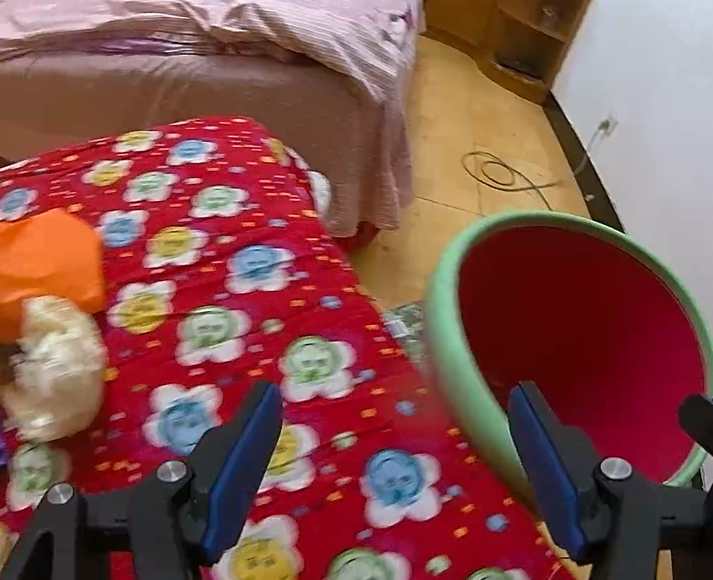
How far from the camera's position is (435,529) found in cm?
16.8

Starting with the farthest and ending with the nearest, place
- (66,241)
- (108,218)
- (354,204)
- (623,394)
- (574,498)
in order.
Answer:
(354,204) > (623,394) > (108,218) > (66,241) > (574,498)

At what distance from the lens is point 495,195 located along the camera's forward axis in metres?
1.388

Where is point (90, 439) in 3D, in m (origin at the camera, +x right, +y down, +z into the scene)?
(-0.131, 0.072, 0.165)

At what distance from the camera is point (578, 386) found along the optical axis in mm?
397

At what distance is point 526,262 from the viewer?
337 mm

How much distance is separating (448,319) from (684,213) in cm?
113.5

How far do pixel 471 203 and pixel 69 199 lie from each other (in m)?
1.239

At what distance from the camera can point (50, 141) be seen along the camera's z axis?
2.728ft

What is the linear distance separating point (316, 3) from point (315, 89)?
207 millimetres

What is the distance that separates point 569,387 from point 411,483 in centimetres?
30.6

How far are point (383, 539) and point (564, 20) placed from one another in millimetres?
2670

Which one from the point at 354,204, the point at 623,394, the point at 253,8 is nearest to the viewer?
the point at 623,394

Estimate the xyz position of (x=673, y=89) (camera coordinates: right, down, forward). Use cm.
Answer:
(102.8, -66.3, 97.4)

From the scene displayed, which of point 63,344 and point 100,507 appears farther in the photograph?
point 63,344

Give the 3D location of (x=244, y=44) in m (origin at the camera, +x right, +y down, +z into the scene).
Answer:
(-0.232, -0.475, 0.703)

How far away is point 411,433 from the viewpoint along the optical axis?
197 millimetres

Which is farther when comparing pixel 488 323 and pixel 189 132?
pixel 488 323

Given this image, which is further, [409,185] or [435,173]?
[435,173]

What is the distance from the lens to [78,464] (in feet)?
0.512

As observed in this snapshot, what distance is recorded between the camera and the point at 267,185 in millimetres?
306

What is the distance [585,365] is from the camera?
38.4 centimetres

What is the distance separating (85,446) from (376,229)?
2.871 feet
